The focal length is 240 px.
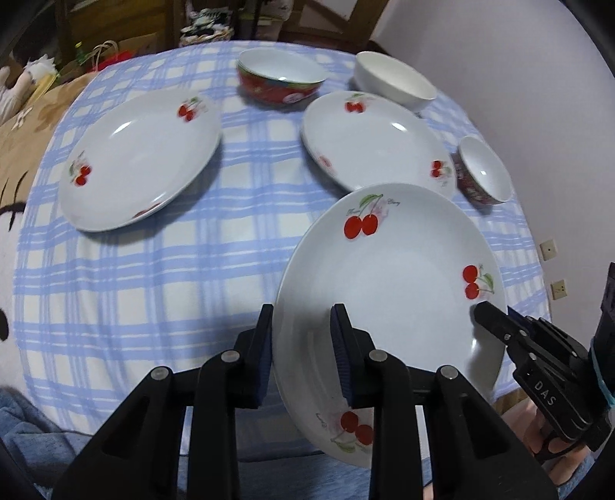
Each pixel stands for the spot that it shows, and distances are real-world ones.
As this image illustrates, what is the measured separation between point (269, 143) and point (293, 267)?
160 mm

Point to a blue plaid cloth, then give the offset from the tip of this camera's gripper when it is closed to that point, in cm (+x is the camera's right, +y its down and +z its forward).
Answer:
(154, 277), offset (-11.8, -1.4, 2.9)

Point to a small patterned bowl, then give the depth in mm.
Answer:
(484, 169), 285 mm

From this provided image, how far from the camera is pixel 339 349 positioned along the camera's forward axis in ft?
0.308

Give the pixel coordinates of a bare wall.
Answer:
[500, 58]

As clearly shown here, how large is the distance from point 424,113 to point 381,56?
12.6 centimetres

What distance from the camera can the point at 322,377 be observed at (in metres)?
0.116

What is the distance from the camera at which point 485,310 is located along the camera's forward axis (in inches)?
5.58

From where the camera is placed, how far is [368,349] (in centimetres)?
8.5

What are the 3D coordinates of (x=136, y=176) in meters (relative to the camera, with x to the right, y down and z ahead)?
(-0.165, -0.073, 0.182)

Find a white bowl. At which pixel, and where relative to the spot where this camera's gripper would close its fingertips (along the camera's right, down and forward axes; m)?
(396, 81), offset (0.157, -0.323, 0.175)

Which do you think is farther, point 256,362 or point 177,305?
point 177,305

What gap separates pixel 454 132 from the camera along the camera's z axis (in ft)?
1.105

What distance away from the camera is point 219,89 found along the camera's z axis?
0.241 m

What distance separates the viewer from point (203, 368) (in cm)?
6.7

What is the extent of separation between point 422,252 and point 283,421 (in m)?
0.170

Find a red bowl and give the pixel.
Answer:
[281,77]

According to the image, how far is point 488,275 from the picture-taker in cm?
15.1

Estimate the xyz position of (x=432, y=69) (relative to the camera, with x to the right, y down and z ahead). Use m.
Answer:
(0.859, -1.216, 1.056)

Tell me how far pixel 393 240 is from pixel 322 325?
0.257ft

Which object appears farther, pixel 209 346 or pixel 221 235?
pixel 221 235

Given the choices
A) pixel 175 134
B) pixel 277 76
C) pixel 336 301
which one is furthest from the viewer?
pixel 277 76
